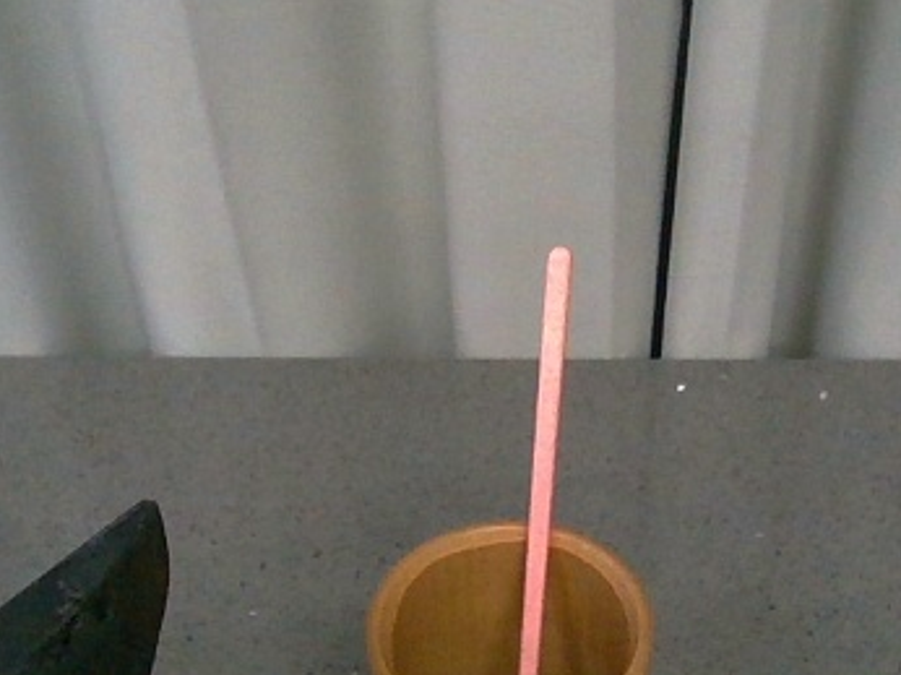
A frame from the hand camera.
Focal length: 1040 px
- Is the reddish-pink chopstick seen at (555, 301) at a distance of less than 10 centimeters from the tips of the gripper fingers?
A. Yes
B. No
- B.
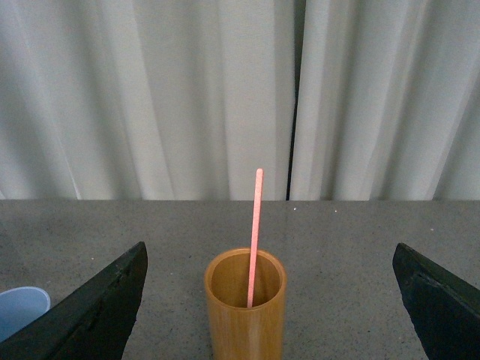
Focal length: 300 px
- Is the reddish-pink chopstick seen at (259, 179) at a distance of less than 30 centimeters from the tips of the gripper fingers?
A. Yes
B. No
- A.
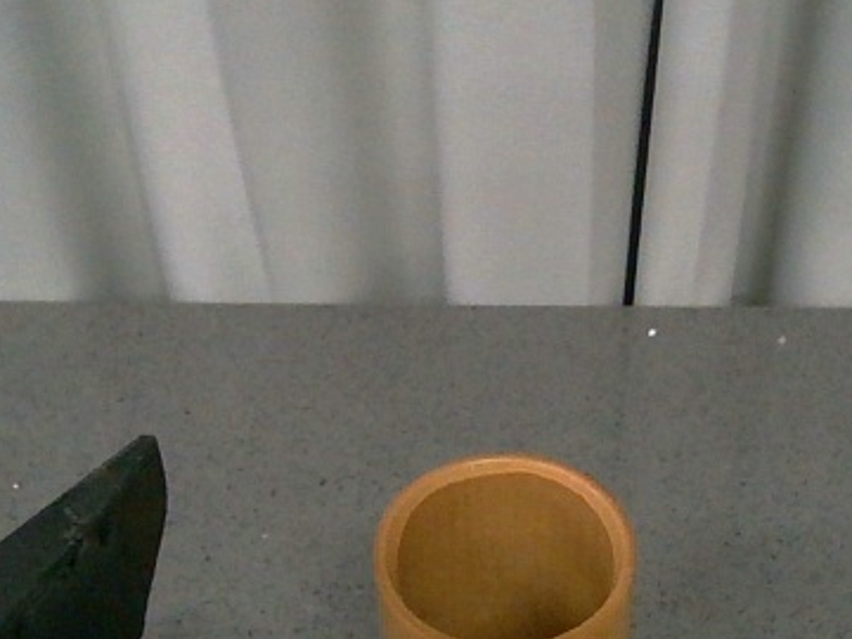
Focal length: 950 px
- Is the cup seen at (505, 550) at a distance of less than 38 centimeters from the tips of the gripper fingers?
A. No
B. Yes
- B.
